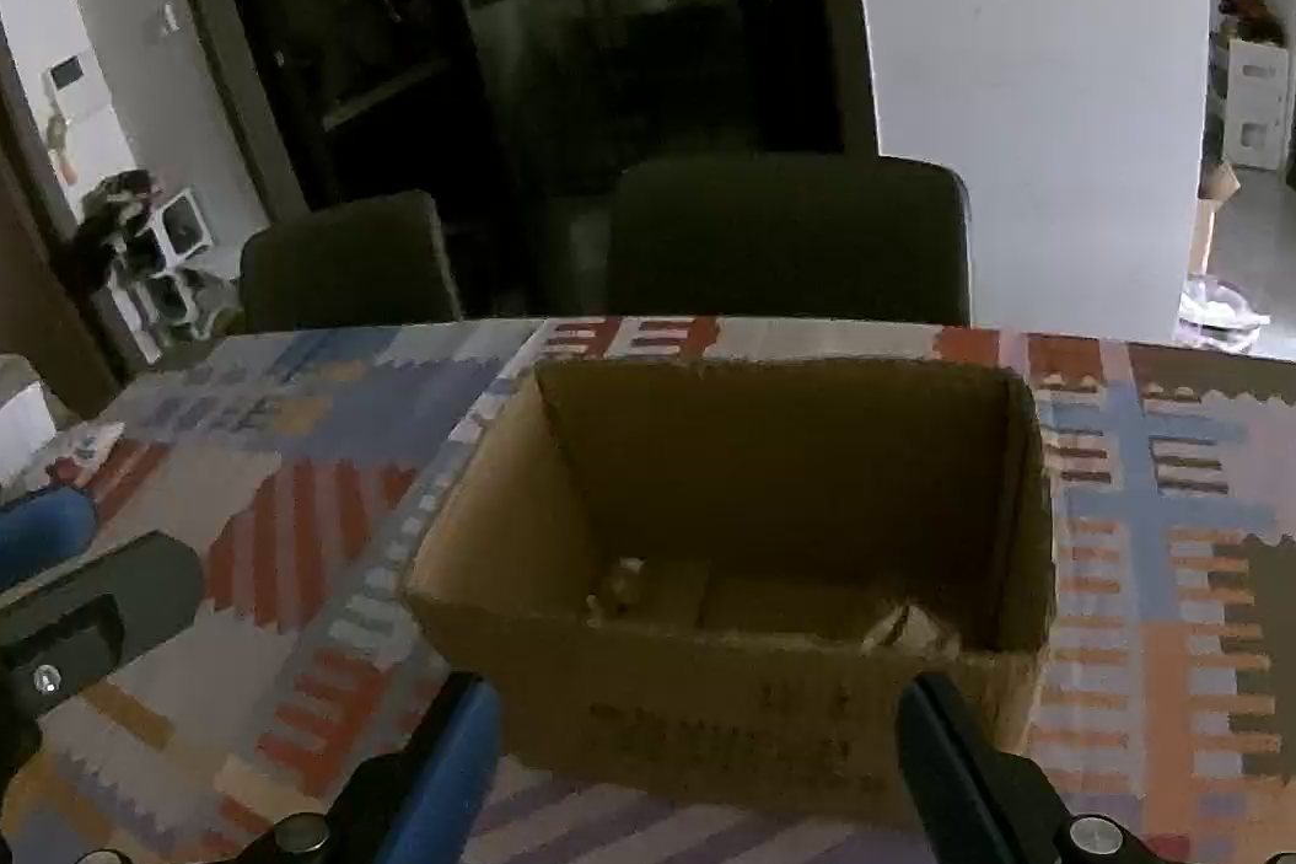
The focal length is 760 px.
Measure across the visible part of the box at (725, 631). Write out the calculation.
Real size ≈ 19.7 cm
Opposite edges: (709, 800), (751, 362)
Size in the image = √((751 − 709)² + (800 − 362)²) = 440 px
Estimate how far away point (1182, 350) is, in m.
0.53
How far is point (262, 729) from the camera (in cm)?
40.6
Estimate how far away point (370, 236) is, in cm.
84.8
